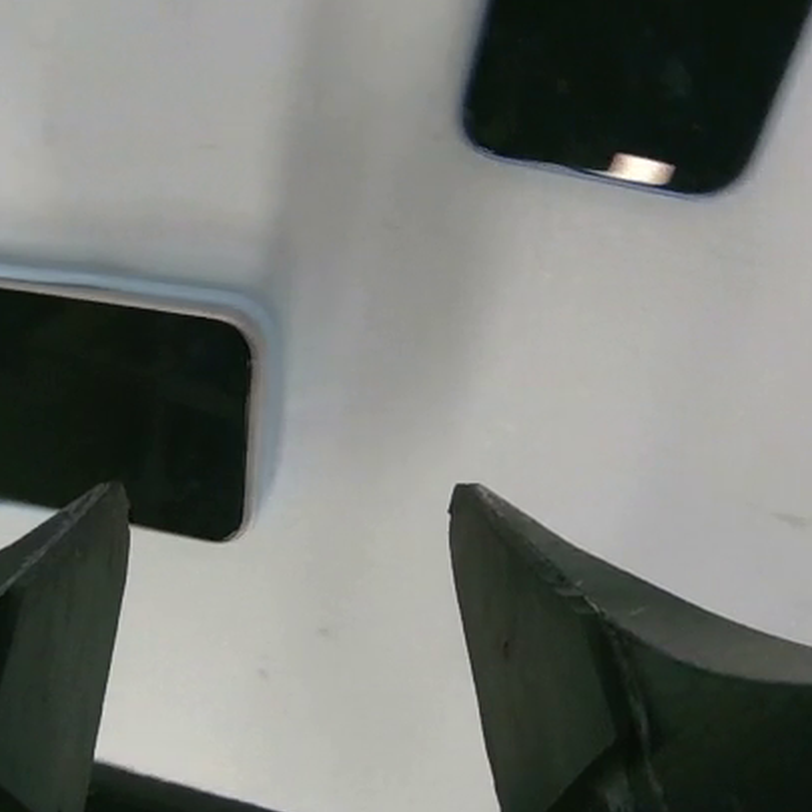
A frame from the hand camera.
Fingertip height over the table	3 in.
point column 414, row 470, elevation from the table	0 in.
